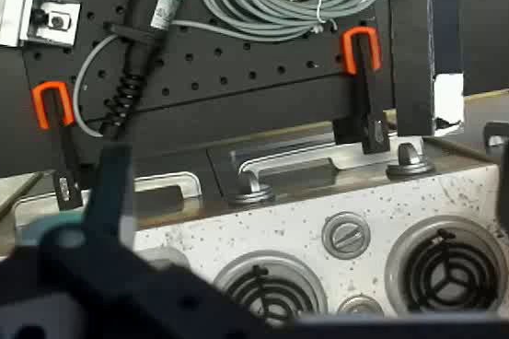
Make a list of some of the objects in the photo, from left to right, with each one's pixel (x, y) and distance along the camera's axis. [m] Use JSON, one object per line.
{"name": "orange and black clamp", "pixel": [53, 111], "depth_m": 0.563}
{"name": "coiled black cable", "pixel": [130, 88], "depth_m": 0.559}
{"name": "orange and black clamp", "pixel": [367, 124], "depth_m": 0.562}

